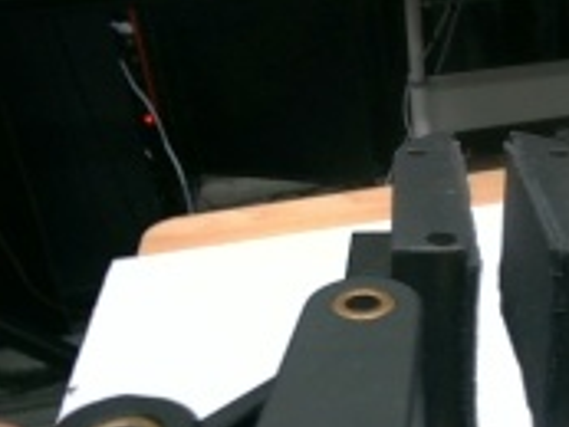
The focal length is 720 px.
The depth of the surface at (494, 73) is 1.816 m.
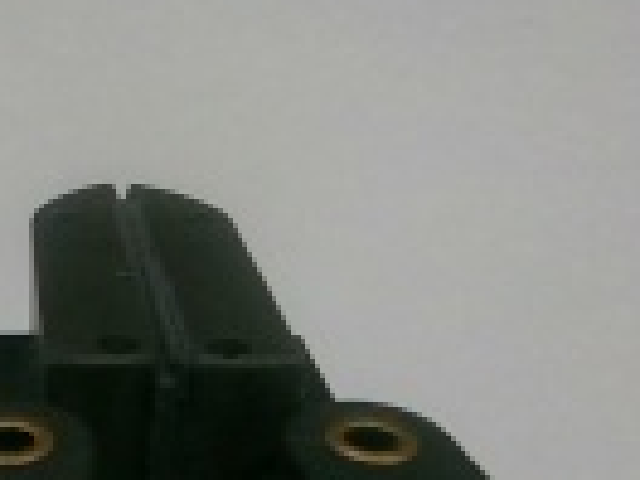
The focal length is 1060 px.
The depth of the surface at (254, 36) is 0.356 m.
